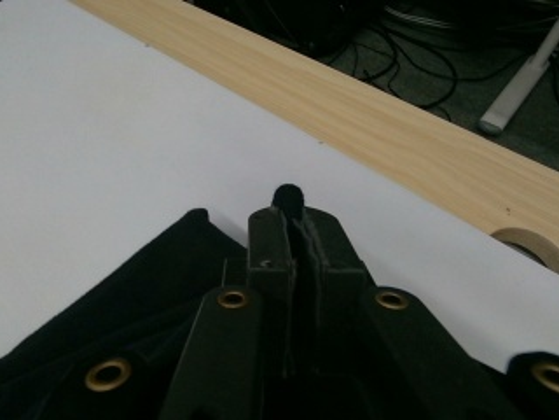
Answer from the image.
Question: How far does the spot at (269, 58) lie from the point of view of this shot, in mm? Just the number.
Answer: 366

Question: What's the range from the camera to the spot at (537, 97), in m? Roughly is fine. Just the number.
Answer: 1.26

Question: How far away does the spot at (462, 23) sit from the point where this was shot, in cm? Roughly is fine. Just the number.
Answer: 145

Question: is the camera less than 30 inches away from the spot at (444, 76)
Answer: no

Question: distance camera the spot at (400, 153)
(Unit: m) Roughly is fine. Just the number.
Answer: 0.30

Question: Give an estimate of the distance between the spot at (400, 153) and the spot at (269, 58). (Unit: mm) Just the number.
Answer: 160

